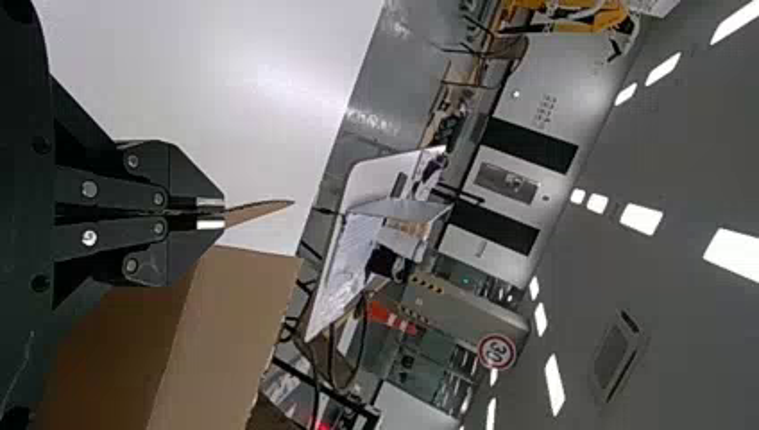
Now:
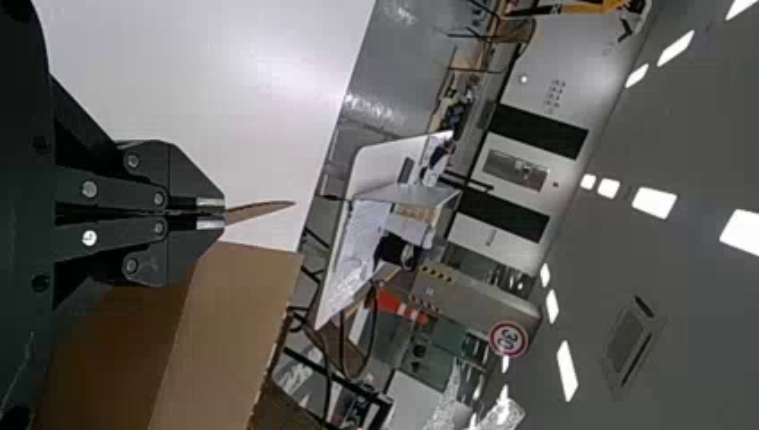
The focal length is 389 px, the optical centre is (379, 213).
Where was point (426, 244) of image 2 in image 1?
[417, 258]
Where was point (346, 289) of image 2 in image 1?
[337, 302]
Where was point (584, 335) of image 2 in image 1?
[571, 350]
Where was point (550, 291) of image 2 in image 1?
[539, 304]
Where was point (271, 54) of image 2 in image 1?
[274, 82]
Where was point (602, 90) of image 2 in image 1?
[592, 107]
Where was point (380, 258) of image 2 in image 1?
[371, 271]
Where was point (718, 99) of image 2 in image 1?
[703, 120]
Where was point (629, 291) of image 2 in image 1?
[615, 305]
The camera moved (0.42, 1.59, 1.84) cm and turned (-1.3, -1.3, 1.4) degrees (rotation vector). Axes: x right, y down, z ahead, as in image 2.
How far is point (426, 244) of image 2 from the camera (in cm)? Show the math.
In image 1: (417, 258)
Lens distortion: small
Without the rotation = (417, 258) rotated by (1.3, 1.3, -1.4) degrees = (427, 248)
Parallax in y = 248 − 244 = 4 px, too small to triangulate
Depth by eye ≈ 146.1 cm
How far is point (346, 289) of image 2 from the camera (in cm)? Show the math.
In image 1: (337, 302)
Lens distortion: small
Without the rotation = (337, 302) rotated by (1.3, 1.3, -1.4) degrees = (348, 293)
Parallax in y = 293 − 289 = 4 px, too small to triangulate
Depth by eye ≈ 129.3 cm
